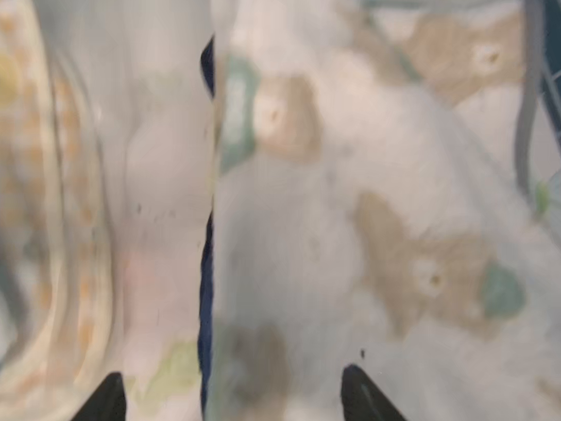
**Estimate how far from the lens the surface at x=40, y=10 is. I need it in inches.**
11.2 inches.

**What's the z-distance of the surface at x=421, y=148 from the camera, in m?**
0.203 metres.

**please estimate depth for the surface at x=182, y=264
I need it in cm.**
26.3 centimetres.

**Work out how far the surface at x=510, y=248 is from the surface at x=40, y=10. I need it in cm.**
40.4 centimetres.

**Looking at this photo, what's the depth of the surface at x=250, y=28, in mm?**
169 millimetres.

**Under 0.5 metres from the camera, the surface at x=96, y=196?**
Yes.

